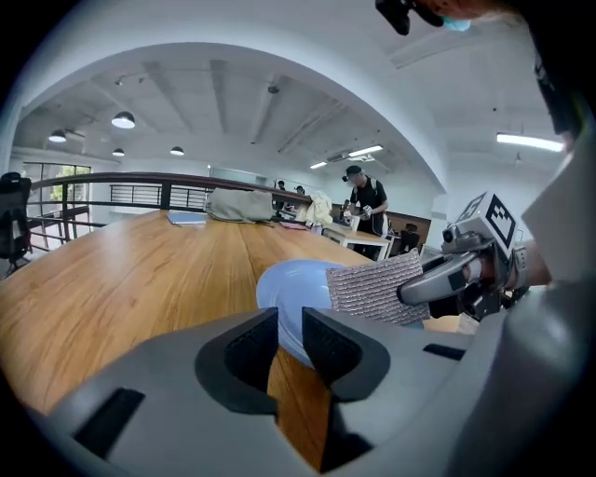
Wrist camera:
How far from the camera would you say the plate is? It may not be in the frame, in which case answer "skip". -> 22.4 centimeters
